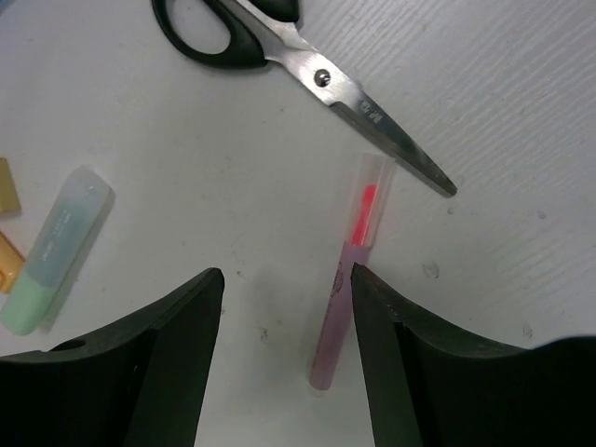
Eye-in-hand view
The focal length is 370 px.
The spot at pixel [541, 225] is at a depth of 14.1cm.
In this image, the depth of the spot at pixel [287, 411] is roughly 19.5cm.
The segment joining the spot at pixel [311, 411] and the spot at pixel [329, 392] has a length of 1.6cm.
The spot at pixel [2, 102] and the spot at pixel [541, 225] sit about 28.2cm from each other.
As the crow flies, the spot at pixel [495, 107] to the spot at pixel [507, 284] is 7.0cm.
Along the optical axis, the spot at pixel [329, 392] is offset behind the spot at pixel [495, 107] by 4.8cm.
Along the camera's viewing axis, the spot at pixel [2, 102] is 20.9cm out.
